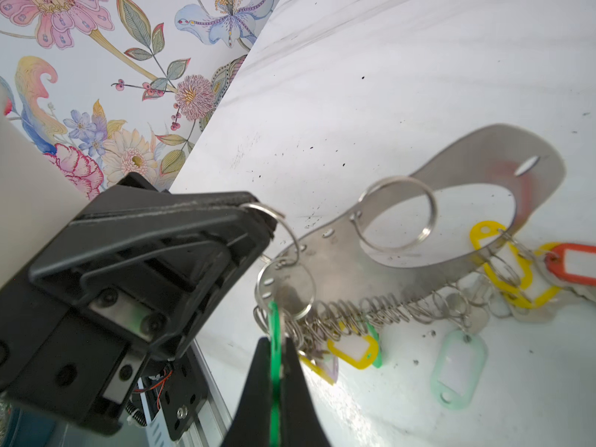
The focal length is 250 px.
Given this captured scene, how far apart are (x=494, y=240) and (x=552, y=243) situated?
0.096 ft

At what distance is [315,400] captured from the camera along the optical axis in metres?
0.228

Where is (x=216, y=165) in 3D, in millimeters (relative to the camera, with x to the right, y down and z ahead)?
(-148, -97, 431)

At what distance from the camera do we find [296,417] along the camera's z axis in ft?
0.205

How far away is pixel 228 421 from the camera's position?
0.871 feet

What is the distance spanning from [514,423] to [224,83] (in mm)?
634

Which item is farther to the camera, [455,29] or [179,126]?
[179,126]

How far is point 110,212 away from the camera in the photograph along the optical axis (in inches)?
3.44

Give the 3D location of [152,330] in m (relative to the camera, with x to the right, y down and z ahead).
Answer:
(-0.061, 0.042, 0.100)

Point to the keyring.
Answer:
(466,170)

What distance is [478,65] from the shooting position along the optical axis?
24.2 centimetres

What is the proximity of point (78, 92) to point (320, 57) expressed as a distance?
0.418 m

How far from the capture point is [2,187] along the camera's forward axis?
8.4 centimetres

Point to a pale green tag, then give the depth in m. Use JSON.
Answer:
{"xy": [458, 368], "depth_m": 0.187}

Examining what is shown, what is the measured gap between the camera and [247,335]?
286 mm

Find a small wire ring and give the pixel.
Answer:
[275, 216]

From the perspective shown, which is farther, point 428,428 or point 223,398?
point 223,398

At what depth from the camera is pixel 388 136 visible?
268mm

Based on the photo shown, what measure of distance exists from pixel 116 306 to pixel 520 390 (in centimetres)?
22.6

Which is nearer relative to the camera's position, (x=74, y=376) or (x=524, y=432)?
(x=74, y=376)
